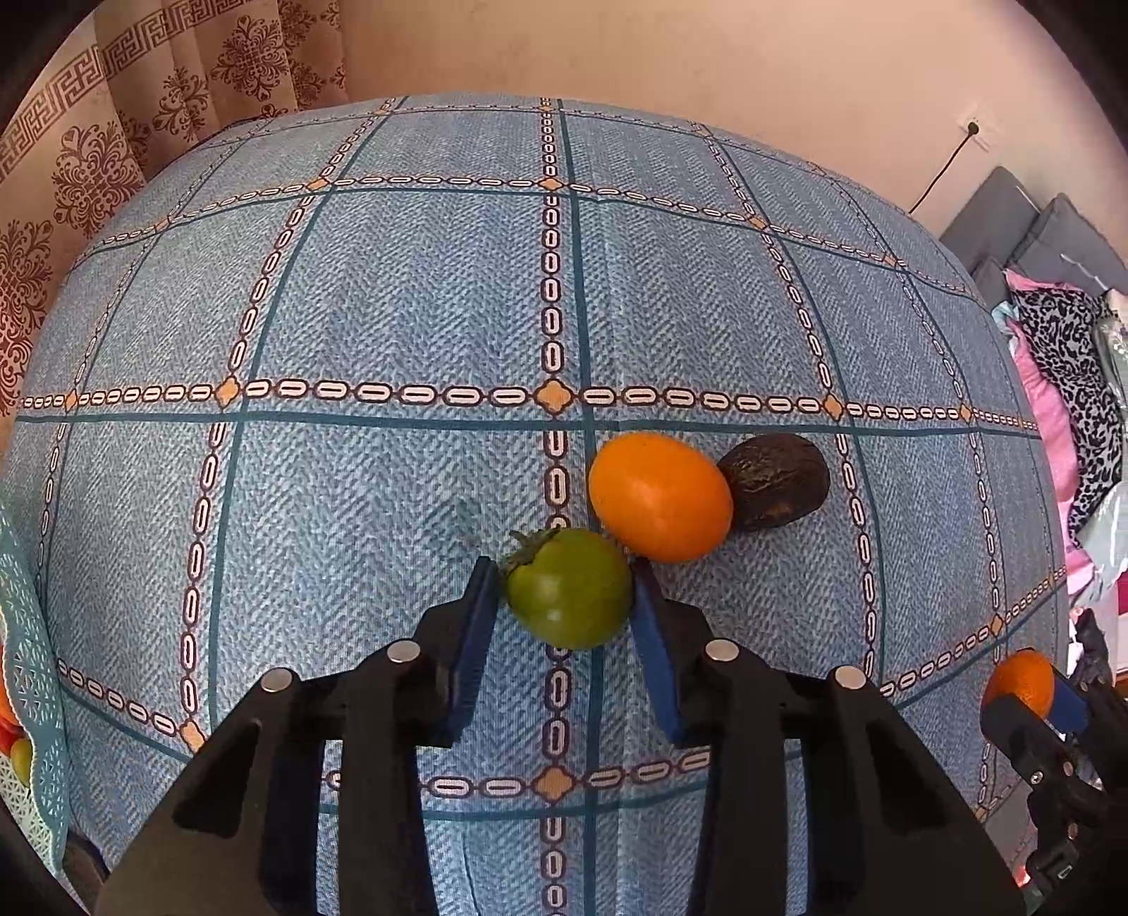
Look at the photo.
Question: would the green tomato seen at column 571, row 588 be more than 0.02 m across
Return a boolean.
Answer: true

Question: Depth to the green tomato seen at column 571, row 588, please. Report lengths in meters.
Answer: roughly 0.102 m

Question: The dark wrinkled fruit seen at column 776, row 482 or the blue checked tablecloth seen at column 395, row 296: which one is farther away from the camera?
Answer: the blue checked tablecloth

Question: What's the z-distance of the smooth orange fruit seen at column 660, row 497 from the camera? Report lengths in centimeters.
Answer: roughly 11.1 cm

